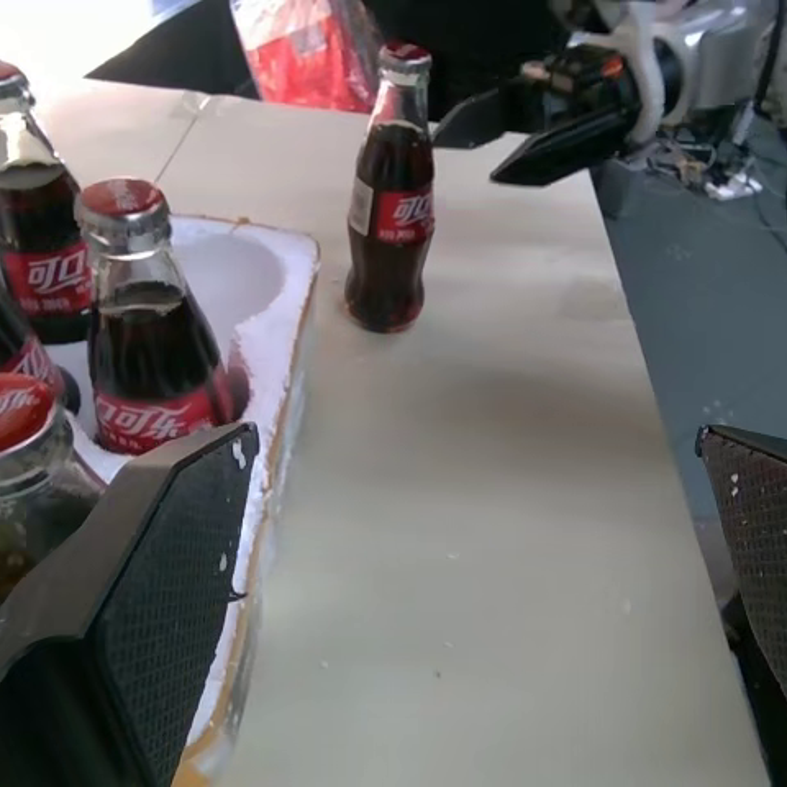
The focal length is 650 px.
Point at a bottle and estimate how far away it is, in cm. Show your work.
Pixel: (392, 209)
Edge pixels: (388, 332), (395, 45)
Apparent size = sqrt((395 - 388)^2 + (332 - 45)^2) = 287 px
Physical size ≈ 17.3 cm
Distance = focal length * physical size / apparent size = 650 * 17.3 / 287 = 39.2 cm
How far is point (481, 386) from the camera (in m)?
0.419
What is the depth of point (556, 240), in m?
0.553
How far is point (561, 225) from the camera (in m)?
0.572
